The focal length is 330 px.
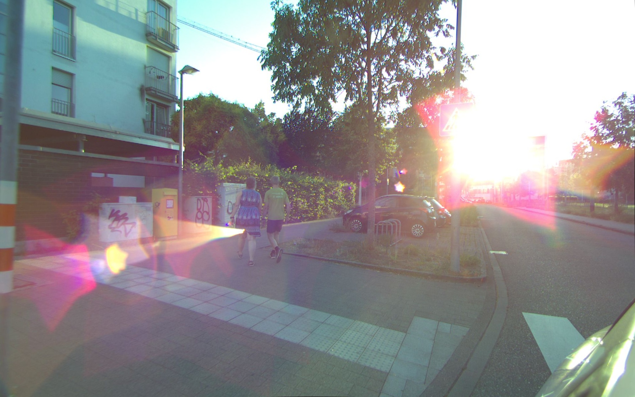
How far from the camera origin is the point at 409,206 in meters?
11.9

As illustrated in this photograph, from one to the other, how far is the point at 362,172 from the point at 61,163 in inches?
1108

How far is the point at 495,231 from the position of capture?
14.6m

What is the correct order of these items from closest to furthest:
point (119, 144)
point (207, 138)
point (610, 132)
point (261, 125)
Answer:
1. point (119, 144)
2. point (207, 138)
3. point (261, 125)
4. point (610, 132)

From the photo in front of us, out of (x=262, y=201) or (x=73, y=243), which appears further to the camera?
(x=73, y=243)

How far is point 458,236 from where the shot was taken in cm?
1226

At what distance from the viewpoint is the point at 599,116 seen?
24.0m

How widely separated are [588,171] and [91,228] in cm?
3207

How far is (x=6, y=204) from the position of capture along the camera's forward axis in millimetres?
5937

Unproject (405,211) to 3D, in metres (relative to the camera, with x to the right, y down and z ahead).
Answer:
(3.33, 0.60, 11.83)

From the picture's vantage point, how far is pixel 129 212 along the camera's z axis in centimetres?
762

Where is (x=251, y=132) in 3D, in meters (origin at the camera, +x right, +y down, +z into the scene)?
(-3.35, -3.23, 17.78)

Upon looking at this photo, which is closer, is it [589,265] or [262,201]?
[262,201]

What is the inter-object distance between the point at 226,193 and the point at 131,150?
2.95 meters

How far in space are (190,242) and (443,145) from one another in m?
14.5

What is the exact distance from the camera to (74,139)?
725cm

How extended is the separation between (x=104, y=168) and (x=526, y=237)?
13725 mm

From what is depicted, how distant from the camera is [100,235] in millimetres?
7239

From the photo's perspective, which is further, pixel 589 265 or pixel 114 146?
pixel 114 146

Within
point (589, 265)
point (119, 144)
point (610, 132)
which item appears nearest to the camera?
point (589, 265)

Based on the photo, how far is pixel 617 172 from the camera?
22914 mm

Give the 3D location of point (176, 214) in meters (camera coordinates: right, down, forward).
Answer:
(-3.65, 0.51, 8.76)

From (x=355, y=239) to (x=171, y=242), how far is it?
488cm
